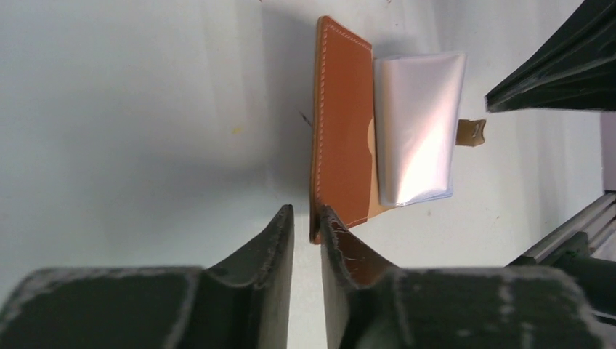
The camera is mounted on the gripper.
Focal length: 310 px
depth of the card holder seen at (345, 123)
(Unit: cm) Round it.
17 cm
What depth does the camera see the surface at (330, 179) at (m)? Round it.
0.16 m
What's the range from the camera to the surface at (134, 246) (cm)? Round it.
13 cm
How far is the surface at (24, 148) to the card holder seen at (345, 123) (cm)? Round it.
13 cm
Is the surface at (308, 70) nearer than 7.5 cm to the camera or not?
no
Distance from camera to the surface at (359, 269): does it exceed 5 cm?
yes
